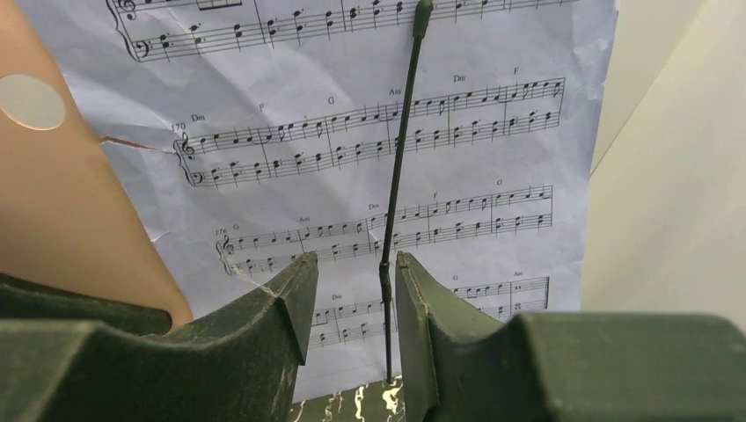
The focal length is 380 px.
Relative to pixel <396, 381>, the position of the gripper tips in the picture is higher.
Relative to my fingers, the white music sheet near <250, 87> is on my left.
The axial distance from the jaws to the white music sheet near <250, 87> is 54 mm.
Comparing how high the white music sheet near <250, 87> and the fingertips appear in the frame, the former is higher.
